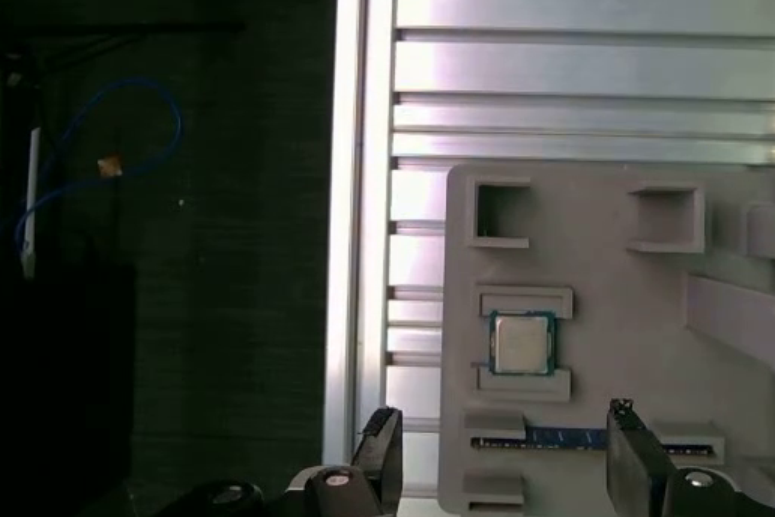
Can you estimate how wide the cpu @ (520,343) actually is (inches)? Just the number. 1.5
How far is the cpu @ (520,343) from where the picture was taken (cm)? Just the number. 34.1
